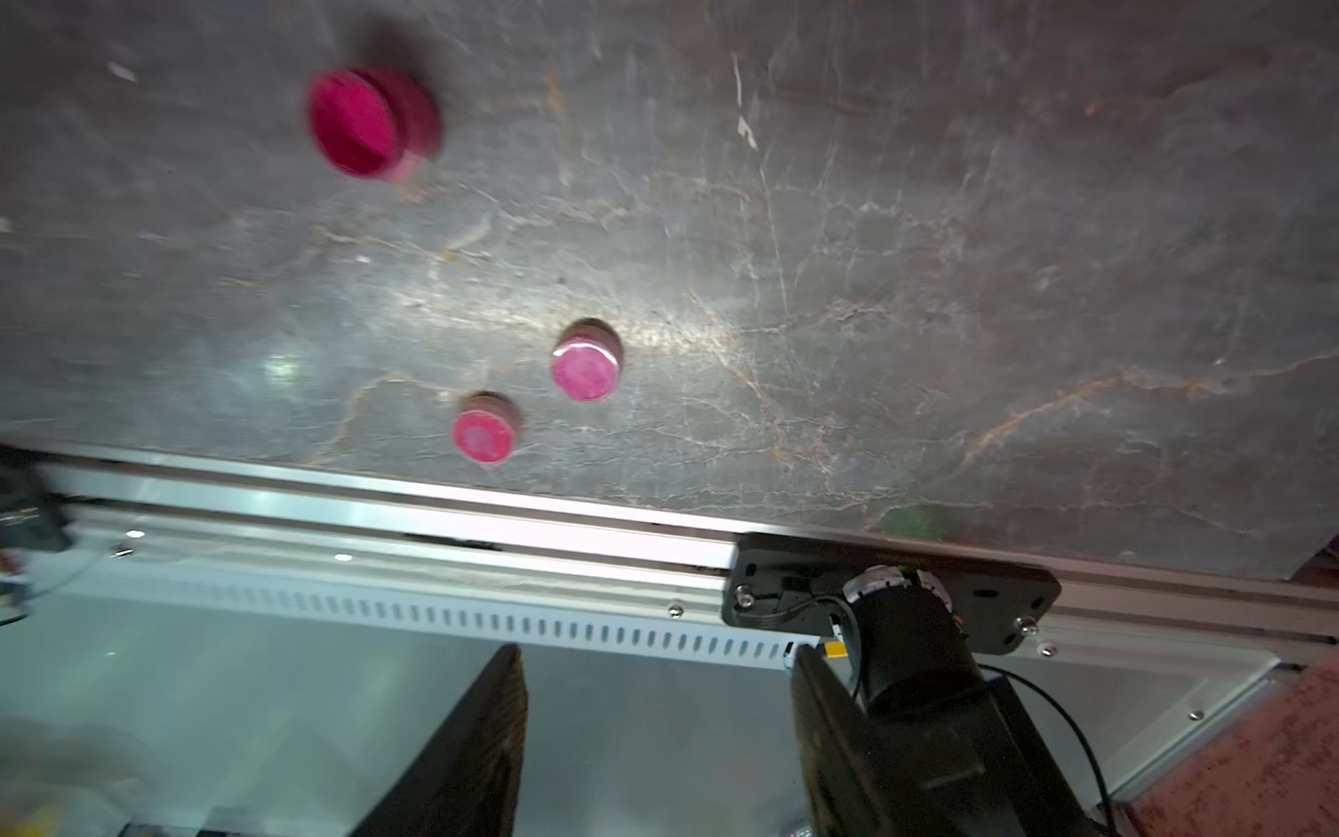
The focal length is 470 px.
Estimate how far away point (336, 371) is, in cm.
23.7
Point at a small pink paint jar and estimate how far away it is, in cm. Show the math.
Location: (588, 353)
Edges: (551, 360), (622, 360)
Span in pixels = 622 − 551 = 71 px
Physical span ≈ 3.3 cm
Distance from the camera = focal length × physical span / span in pixels = 470 × 3.3 / 71 = 21.8 cm
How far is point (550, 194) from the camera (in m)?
0.194
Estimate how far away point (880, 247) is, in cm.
20.1
